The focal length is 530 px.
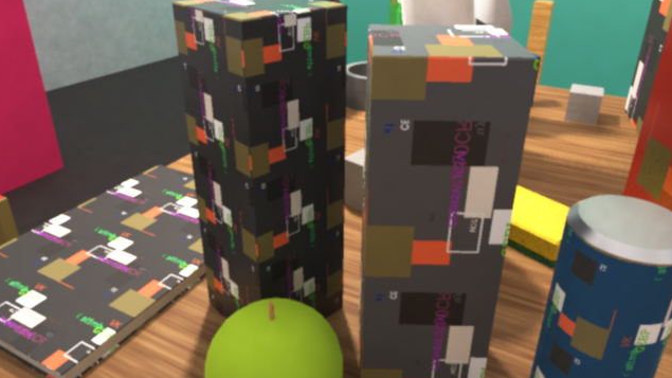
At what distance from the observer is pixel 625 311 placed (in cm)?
22.3

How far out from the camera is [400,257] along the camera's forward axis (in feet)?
0.88

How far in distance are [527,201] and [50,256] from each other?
395mm

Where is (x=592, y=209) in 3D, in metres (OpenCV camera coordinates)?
(0.116, 0.009, 0.239)

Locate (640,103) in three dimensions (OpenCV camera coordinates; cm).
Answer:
(39.2, -11.0, 66.8)

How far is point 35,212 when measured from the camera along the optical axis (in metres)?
2.20

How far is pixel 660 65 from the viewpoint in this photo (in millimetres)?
382

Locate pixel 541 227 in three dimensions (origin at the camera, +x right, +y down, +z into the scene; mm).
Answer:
(167, 31, 428)

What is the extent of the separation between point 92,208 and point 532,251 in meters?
0.38

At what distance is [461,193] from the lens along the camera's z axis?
249 millimetres

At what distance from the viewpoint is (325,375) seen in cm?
26.5

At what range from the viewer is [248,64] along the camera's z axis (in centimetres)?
25.0

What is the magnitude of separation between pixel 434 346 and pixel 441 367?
0.02m

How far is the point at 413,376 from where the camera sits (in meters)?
0.31

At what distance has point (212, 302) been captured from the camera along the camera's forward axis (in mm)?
378
